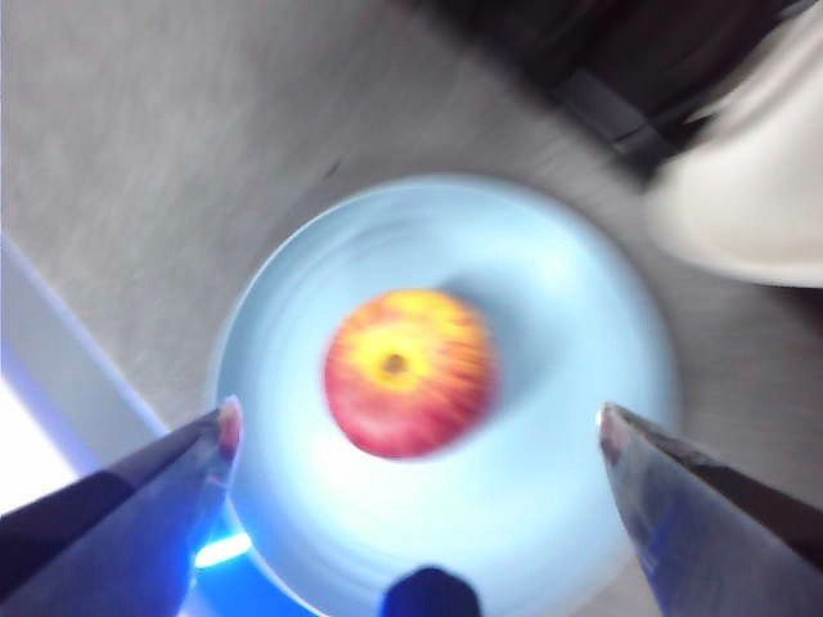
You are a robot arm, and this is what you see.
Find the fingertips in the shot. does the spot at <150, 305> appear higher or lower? higher
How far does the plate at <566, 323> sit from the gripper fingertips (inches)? 5.8
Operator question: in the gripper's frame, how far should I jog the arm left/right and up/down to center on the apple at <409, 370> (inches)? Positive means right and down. -0.2, 1.0
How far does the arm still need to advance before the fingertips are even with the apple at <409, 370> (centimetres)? 7.1
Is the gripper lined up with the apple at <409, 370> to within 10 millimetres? no
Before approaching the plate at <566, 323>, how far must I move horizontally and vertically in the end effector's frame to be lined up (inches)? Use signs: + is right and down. 2.6, 1.2
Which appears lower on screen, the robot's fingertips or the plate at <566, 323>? the robot's fingertips
